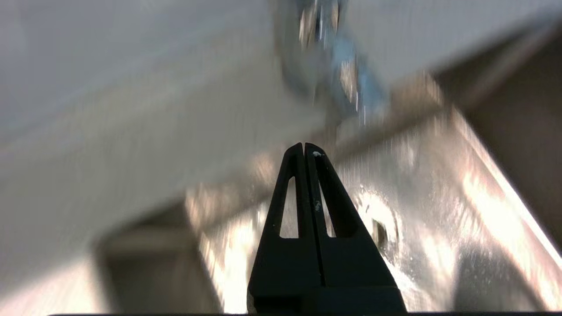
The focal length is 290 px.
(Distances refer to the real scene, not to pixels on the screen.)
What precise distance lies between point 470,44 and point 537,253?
34.5 centimetres

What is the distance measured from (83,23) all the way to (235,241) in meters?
0.328

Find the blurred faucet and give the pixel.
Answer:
(333, 66)

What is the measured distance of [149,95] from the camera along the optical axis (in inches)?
11.01

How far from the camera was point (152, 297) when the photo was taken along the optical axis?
1.022 ft

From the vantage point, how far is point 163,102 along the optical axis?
271 mm

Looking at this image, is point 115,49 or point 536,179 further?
point 536,179

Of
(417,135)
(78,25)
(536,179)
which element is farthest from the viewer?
(417,135)

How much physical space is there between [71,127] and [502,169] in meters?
0.555

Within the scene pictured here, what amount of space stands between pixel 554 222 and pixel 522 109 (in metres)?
0.159

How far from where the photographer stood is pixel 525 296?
39.6 cm

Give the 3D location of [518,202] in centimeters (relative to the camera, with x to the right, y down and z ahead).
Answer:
(34.0, 5.8, 40.3)

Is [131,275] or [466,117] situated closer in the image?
[131,275]

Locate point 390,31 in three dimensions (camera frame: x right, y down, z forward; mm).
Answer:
(101, -123, 262)

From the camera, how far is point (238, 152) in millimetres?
245

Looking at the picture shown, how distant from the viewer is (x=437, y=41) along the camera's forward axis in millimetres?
256

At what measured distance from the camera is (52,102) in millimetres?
275

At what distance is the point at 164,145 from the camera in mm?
259
